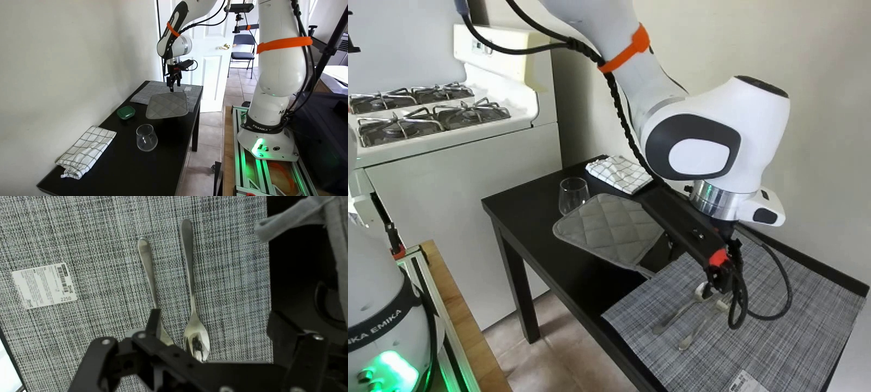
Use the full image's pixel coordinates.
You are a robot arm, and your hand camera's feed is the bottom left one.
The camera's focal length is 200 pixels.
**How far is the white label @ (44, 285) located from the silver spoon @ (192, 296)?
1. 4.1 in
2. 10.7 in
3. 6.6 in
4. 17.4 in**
3.

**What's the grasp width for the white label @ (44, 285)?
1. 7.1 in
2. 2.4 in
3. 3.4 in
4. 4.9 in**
2.

